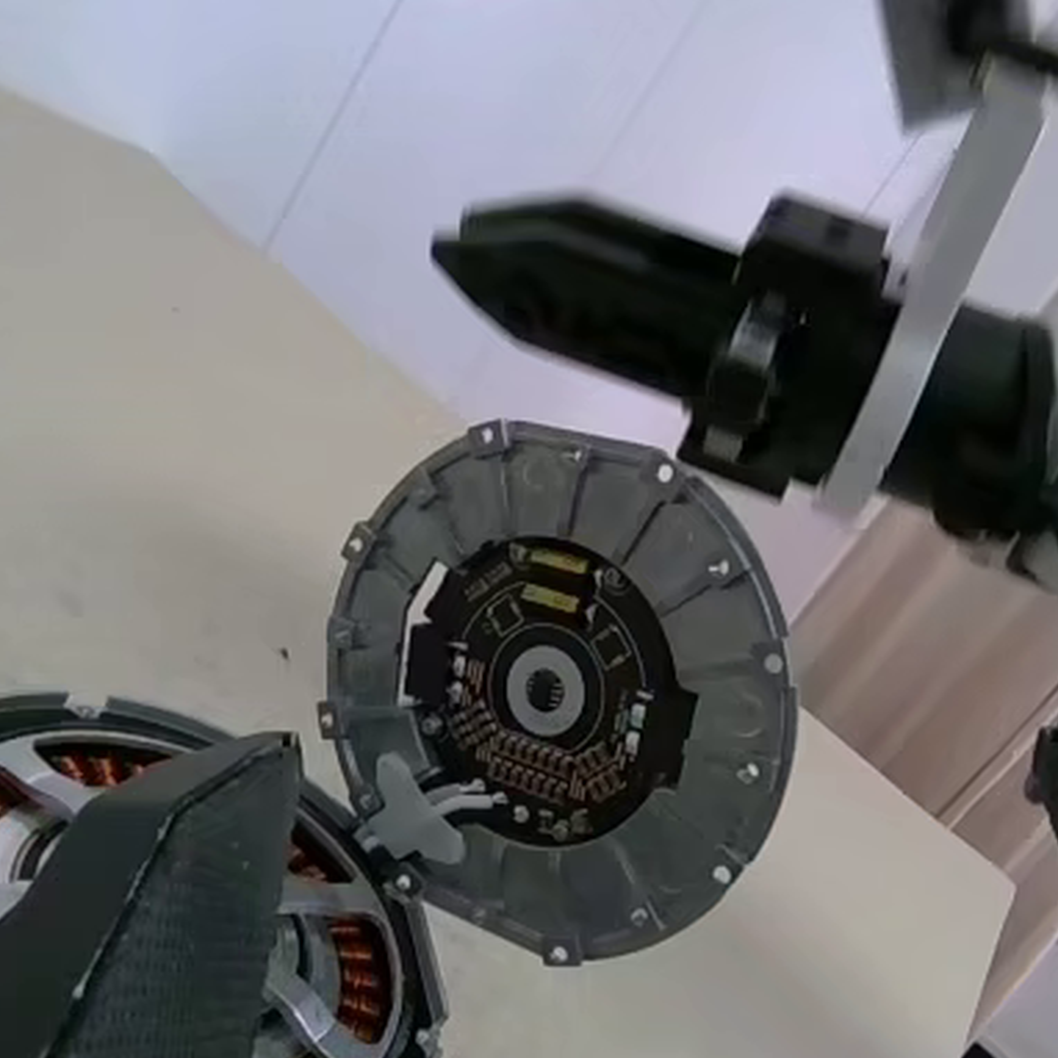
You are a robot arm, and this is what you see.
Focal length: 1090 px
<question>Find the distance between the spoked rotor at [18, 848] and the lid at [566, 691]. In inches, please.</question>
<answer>3.5 inches.</answer>
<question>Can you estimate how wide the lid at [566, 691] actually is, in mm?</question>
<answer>79 millimeters.</answer>
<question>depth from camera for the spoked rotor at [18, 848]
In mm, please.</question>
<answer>169 millimeters.</answer>
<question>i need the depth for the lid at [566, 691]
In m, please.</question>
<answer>0.175 meters.</answer>
